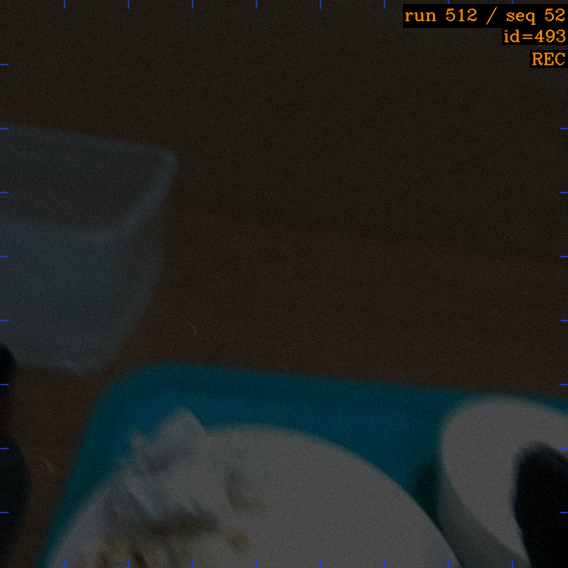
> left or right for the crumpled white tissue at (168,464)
left
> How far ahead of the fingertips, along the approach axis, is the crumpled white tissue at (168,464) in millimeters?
111 mm
